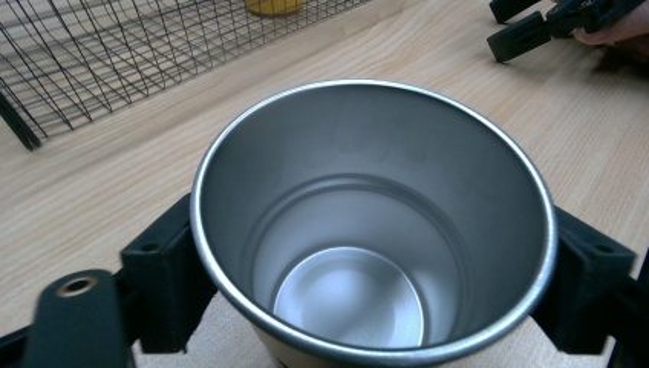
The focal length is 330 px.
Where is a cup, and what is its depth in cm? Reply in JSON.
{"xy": [372, 223], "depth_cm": 11.7}
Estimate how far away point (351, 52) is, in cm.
28.3
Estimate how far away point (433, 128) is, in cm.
9.0
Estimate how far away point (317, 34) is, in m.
0.305
